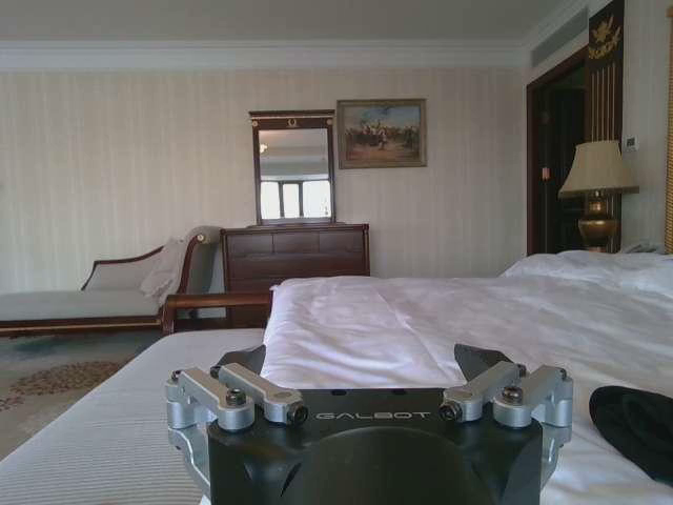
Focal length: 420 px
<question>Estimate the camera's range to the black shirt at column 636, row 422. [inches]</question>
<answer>about 16 inches</answer>
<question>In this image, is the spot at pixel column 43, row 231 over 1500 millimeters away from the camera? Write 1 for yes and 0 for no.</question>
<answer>1</answer>
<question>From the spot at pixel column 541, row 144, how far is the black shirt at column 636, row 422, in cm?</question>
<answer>about 383 centimeters</answer>
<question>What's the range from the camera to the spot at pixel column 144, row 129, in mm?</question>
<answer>about 3593 millimeters</answer>
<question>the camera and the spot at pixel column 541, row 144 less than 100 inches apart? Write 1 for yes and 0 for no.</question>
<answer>0</answer>
